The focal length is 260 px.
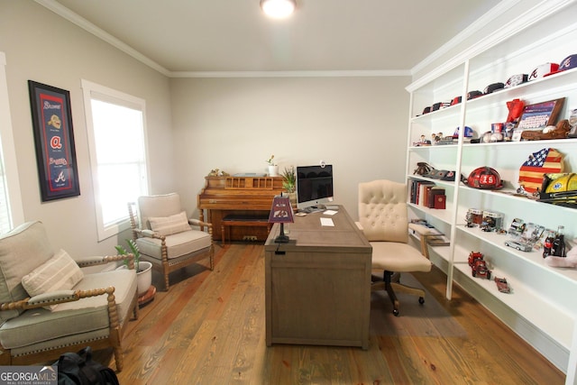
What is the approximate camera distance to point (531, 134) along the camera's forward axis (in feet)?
5.67

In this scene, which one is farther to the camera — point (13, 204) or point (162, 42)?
point (162, 42)

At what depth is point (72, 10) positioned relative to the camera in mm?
2266

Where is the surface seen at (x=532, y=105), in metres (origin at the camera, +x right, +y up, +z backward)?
(1.79, 0.64, -1.92)

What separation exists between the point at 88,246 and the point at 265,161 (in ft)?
8.11

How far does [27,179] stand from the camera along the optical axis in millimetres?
1983

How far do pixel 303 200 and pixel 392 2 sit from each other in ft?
6.04

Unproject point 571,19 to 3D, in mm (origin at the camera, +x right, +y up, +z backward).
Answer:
(1766, 1082, -1631)

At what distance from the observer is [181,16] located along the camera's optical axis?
7.66 ft

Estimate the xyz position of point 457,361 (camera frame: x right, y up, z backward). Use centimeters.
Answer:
(114, -114, -177)

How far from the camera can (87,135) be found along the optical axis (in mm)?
2541

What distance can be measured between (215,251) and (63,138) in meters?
2.19

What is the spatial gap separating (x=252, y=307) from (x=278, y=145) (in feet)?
8.19

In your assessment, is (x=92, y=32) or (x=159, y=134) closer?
(x=92, y=32)

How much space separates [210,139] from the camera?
4.16m

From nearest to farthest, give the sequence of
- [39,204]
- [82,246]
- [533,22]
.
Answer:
[533,22] → [39,204] → [82,246]

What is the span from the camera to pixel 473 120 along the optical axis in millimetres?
2582

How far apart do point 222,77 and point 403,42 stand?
8.34 feet

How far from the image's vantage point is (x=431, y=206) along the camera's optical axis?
2.98 metres

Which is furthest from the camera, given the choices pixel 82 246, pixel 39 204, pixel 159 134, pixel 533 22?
pixel 159 134

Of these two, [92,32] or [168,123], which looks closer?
[92,32]

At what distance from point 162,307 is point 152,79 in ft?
9.77

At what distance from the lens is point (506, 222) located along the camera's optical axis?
223 cm
